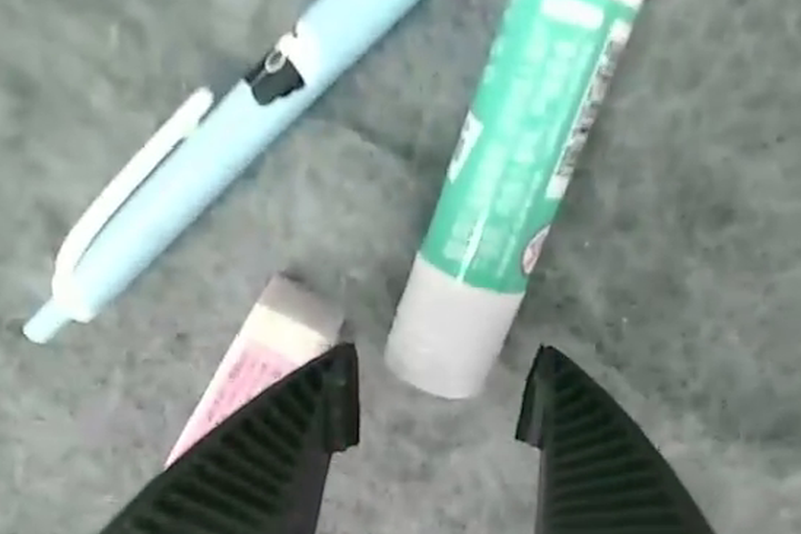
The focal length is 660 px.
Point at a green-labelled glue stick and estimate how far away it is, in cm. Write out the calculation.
Pixel: (525, 156)
Opposite edges: (464, 121), (574, 166)
Size in the image = √((574 − 464)² + (166 − 121)²) = 119 px
Physical size ≈ 2.1 cm
Depth = focal length × physical size ÷ size in the image = 660 × 2.1 ÷ 119 = 11.6 cm
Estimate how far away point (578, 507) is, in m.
0.090
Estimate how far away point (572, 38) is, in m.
0.104
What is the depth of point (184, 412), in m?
0.141
